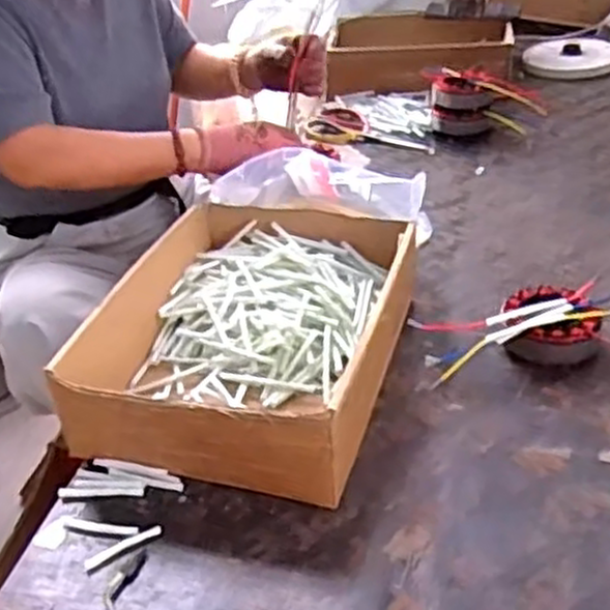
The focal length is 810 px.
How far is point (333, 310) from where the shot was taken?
2.541 ft

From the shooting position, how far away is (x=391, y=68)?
4.291 ft

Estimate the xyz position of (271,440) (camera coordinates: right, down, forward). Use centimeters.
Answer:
(-2.5, 9.8, 59.8)

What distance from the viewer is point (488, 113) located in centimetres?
118.3

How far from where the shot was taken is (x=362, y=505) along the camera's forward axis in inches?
24.46

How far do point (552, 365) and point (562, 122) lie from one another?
584mm

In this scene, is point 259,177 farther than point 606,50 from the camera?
No

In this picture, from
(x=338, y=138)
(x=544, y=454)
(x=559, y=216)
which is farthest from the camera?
(x=338, y=138)

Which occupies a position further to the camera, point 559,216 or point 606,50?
point 606,50

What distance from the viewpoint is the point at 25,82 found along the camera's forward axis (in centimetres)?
97.5

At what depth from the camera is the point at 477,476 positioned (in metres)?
0.640

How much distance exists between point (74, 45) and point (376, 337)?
618 millimetres

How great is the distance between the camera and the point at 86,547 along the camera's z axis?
602 mm

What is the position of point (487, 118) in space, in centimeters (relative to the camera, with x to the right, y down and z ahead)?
(26.3, -27.1, 118.8)

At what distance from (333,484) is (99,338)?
24.7cm

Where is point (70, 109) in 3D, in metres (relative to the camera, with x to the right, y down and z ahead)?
(-0.304, -0.254, 1.026)

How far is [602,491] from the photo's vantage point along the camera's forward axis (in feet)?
2.038

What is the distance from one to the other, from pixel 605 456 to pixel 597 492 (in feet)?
0.132

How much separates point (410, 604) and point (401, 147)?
0.770 metres

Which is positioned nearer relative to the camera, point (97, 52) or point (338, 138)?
point (97, 52)

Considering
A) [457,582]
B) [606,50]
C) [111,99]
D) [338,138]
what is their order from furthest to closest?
[606,50]
[338,138]
[111,99]
[457,582]

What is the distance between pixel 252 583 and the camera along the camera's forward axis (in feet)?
1.876

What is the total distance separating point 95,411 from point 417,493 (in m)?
0.259
